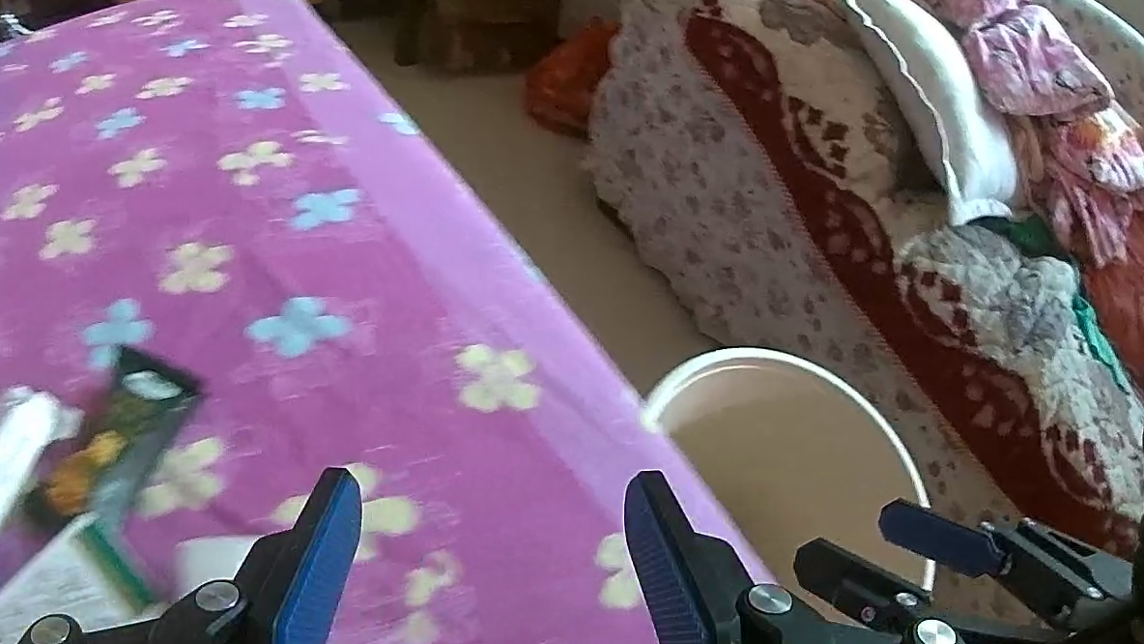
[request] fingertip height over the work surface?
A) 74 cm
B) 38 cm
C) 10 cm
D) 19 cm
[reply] C
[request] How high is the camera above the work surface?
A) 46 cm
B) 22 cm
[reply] B
